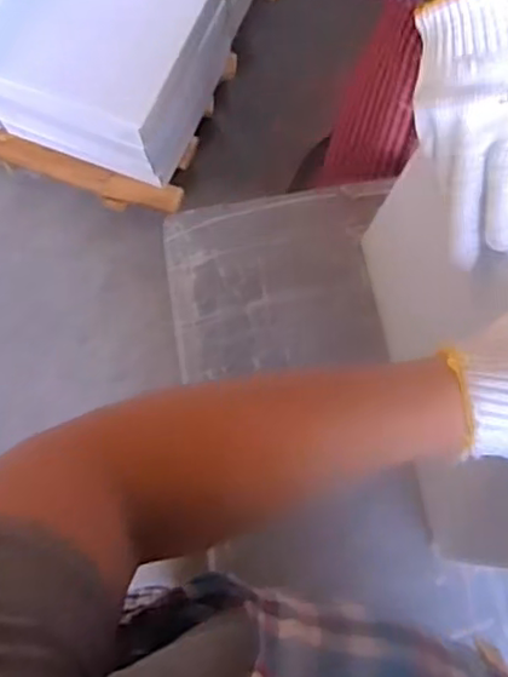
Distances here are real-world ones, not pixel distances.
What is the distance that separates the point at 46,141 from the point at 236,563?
0.855m

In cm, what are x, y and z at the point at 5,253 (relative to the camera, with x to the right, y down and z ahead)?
(-44.7, -16.4, 137.0)

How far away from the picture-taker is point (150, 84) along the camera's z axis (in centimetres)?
116.4

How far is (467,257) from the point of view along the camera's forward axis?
45.5 centimetres

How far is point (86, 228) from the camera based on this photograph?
1348 mm

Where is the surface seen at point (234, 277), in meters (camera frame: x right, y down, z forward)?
(-0.020, -0.067, 0.763)

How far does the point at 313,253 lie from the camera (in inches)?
30.29

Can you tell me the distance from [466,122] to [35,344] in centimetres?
104.3

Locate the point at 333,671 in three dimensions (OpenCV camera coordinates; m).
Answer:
(0.024, 0.095, 0.238)

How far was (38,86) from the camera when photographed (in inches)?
46.09

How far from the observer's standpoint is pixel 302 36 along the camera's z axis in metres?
1.401

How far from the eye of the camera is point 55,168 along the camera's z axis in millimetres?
1336

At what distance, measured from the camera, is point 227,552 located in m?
0.712

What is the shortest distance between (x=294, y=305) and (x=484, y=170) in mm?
343

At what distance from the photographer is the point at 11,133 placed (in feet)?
4.283

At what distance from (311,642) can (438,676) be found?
42 mm

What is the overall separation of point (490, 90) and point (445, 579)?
453 mm
